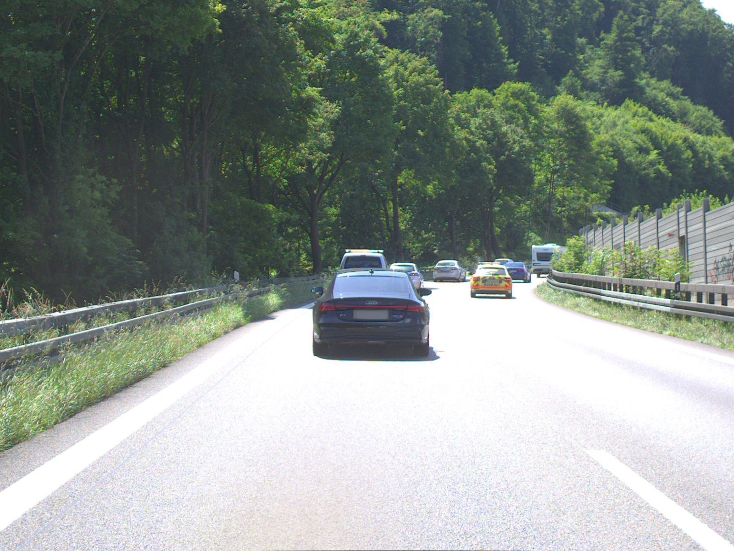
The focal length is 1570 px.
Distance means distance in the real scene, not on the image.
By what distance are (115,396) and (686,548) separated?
1002cm

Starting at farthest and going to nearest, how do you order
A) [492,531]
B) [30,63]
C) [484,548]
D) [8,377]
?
1. [30,63]
2. [8,377]
3. [492,531]
4. [484,548]

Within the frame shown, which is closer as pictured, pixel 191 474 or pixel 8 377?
pixel 191 474

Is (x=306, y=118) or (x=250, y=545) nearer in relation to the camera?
(x=250, y=545)

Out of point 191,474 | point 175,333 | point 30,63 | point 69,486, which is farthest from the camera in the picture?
point 30,63

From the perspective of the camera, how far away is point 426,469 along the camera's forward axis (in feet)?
37.8

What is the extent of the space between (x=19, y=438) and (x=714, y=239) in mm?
33779

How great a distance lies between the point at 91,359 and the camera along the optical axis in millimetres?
16061

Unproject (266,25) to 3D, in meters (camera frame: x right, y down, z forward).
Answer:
(-3.53, -8.67, 55.07)

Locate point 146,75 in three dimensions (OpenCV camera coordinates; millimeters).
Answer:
(-8073, -7262, 57497)

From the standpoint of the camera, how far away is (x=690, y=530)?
29.3 ft

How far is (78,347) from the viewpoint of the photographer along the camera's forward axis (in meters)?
16.2

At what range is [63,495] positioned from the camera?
1006cm

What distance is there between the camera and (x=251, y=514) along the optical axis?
9.26m

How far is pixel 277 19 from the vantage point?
56.5 meters

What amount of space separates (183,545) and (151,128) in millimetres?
59895

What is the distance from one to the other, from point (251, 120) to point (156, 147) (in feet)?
21.3

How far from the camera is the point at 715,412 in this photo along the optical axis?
1620 centimetres

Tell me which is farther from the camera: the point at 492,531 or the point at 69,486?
the point at 69,486

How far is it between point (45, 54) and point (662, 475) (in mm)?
31524

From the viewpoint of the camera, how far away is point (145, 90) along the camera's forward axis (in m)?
57.6

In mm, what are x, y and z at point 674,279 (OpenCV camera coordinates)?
(7922, 117, 40448)

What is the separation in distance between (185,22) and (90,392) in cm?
3234
